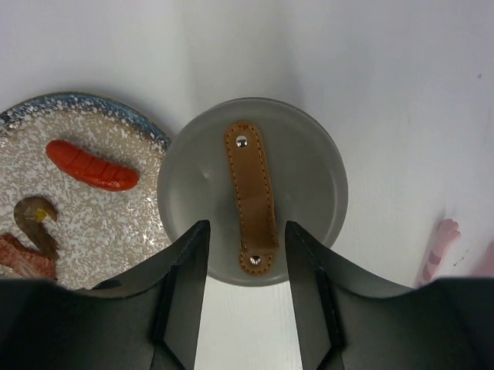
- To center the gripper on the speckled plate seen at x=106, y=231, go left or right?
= left
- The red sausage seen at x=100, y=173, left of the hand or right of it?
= left
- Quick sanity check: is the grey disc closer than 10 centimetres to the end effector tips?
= yes
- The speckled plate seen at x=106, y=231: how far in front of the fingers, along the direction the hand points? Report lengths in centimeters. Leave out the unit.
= 9.8
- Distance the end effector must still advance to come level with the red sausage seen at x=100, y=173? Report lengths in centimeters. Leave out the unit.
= 12.1
